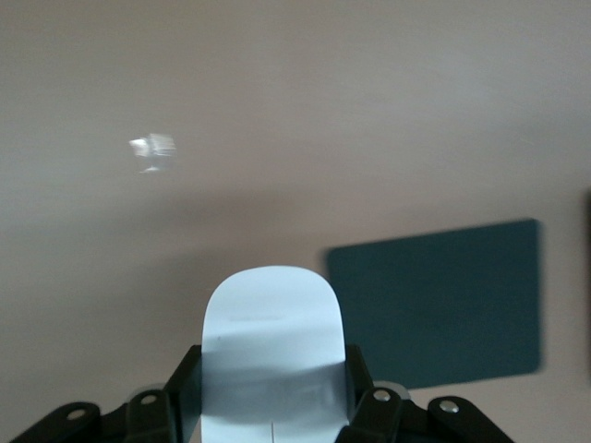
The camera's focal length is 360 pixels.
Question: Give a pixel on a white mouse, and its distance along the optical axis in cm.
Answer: (271,322), 14.4 cm

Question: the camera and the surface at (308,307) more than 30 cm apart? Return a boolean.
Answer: False

